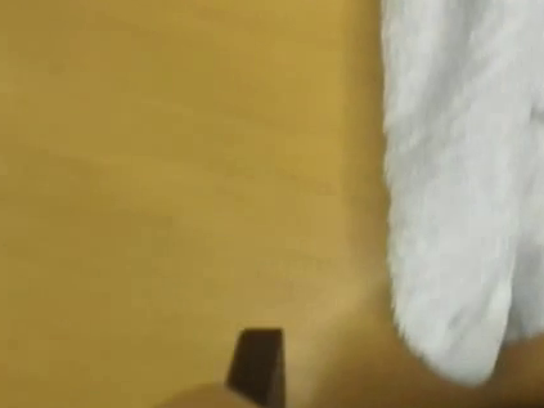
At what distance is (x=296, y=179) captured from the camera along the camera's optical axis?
11.91 inches

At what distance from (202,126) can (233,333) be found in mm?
74

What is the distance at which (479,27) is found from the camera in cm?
24.3

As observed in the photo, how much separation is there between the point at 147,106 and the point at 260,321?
0.082m

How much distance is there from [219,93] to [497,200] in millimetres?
92

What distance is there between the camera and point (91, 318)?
0.326 m

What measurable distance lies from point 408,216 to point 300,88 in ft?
0.179

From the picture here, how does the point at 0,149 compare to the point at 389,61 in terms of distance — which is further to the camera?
the point at 0,149

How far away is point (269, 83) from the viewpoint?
0.292 metres

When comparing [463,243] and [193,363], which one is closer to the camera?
[463,243]

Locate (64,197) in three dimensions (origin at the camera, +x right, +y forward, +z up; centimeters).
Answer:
(-6.6, 31.1, 0.2)

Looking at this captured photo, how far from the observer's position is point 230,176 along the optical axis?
0.304 m

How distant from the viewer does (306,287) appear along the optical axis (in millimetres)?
316

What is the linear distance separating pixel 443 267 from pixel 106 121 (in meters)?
0.114

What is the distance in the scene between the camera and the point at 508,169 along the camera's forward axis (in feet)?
0.849

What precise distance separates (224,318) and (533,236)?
0.107m

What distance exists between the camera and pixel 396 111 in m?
0.262

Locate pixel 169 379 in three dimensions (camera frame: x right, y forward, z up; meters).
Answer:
(-0.035, 0.333, -0.061)

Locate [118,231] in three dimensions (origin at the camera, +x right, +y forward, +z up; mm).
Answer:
(-49, 314, -9)

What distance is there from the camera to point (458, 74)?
0.250 metres

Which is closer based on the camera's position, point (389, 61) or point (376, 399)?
point (389, 61)
